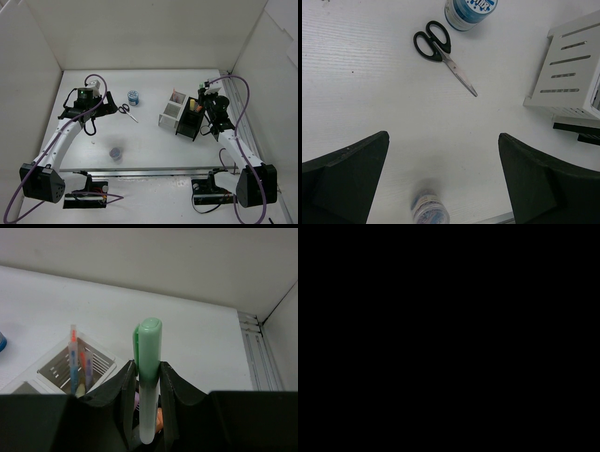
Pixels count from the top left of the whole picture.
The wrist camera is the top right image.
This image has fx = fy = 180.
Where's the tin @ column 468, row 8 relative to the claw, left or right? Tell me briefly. Confirmed: right.
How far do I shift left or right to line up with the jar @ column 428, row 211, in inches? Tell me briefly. Looks like 1.1 in to the left.
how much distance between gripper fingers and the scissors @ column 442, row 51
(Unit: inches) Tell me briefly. About 8.5 in from the scissors @ column 442, row 51.
